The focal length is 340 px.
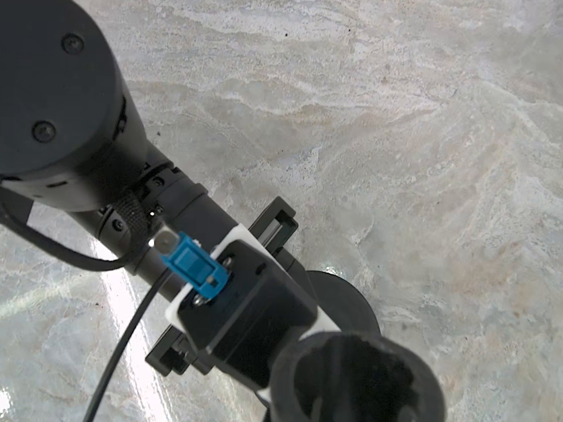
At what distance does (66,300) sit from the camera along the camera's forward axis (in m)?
0.301

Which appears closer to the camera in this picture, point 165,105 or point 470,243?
point 470,243

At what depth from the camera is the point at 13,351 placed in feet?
0.968

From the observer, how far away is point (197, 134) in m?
0.323

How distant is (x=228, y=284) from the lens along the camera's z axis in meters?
0.107

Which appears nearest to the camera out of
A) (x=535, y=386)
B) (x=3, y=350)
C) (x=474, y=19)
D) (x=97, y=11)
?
(x=535, y=386)

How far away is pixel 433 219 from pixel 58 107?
0.904 feet

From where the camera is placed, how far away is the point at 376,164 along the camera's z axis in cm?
30.6

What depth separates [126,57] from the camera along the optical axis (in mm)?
342

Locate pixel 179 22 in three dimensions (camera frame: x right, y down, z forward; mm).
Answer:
(-97, -169, 347)

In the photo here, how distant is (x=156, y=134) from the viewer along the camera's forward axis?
1.065 feet

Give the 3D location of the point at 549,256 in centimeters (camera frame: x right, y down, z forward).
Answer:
(23.3, 3.7, 28.0)

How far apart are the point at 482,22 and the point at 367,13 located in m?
0.112

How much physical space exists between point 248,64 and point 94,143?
0.820 ft

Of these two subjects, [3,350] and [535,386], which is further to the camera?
[3,350]

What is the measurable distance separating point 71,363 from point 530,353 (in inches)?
15.07

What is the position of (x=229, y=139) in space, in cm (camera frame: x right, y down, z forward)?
(-4.6, -6.0, 31.9)

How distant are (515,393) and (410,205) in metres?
0.167

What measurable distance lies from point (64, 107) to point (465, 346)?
304mm

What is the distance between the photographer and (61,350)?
293 millimetres

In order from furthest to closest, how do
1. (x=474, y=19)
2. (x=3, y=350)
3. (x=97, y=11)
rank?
(x=97, y=11) → (x=474, y=19) → (x=3, y=350)

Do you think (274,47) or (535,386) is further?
(274,47)

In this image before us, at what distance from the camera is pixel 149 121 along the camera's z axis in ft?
1.075
